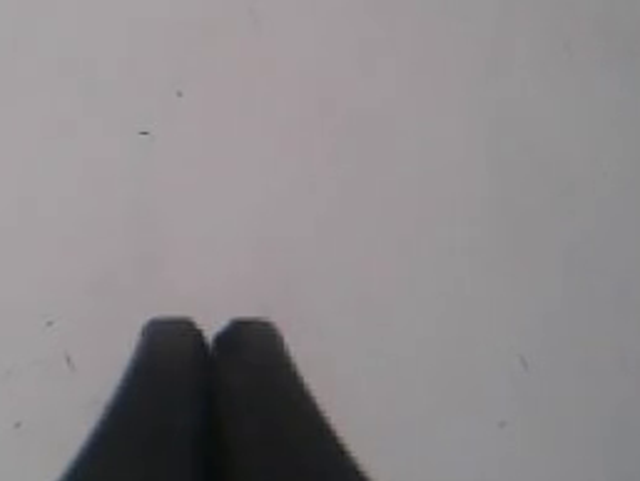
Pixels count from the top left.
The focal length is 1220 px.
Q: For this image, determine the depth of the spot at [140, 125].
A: About 35.0 centimeters from the camera.
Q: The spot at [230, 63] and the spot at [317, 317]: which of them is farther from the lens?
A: Probably the spot at [230, 63].
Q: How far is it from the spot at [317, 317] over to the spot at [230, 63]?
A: approx 10.0 centimeters
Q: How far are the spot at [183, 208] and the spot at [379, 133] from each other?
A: Close to 5.7 centimeters.
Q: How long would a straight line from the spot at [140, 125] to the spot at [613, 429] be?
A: Estimated: 15.7 centimeters.
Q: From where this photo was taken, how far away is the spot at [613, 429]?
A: 26.3 centimeters.
